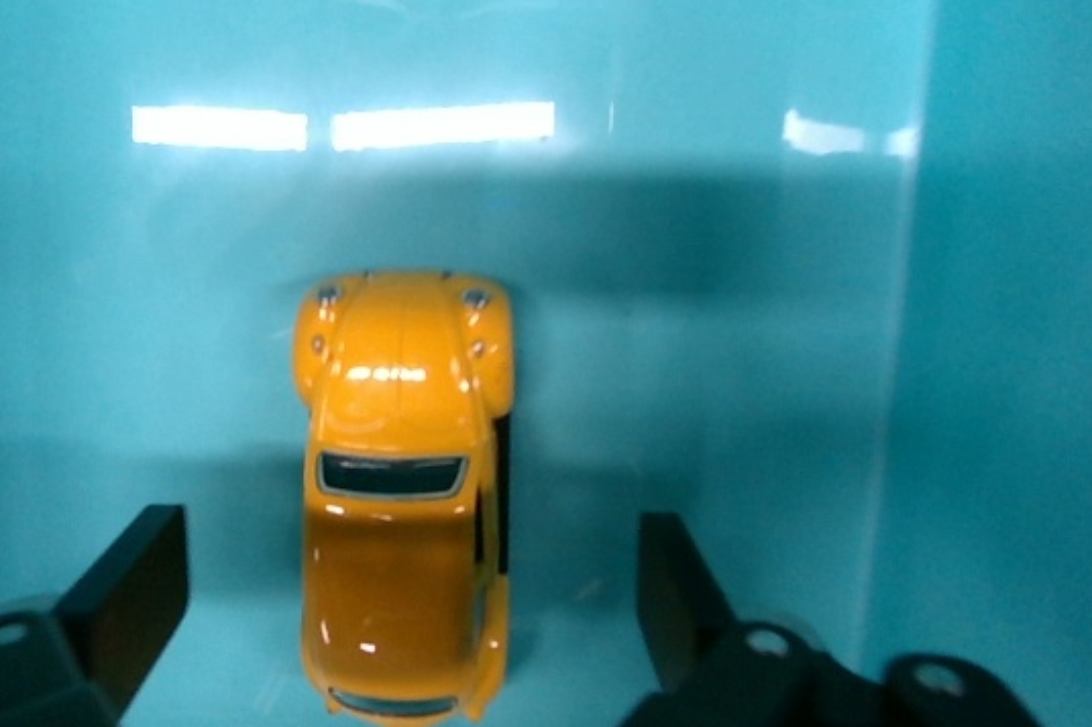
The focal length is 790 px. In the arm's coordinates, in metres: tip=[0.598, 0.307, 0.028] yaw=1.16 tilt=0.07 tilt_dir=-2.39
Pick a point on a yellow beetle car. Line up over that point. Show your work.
Yellow beetle car: pixel (400, 497)
Going straight down, the gripper lands at: (415, 559)
Offset right in the picture ≈ -0.001 m
Offset up in the picture ≈ 0.016 m
Picture right, in the arm's axes = (cos(yaw), sin(yaw)) = (cos(1.16), sin(1.16)) = (0.399, 0.917)
Picture up, in the arm's axes = (-sin(yaw), cos(yaw)) = (-0.917, 0.399)
Move = offset right × picture right + offset up × picture up = -0.001 × (0.399, 0.917) + 0.016 × (-0.917, 0.399) = (-0.015, 0.005) m
New position = tip + move = (0.598, 0.307) + (-0.015, 0.005) = (0.583, 0.312) m
Distance to move = √((-0.015)² + 0.005²) = 0.016 m
Already lined up (within 0.02 m)? 0.016 < 0.02, so yes
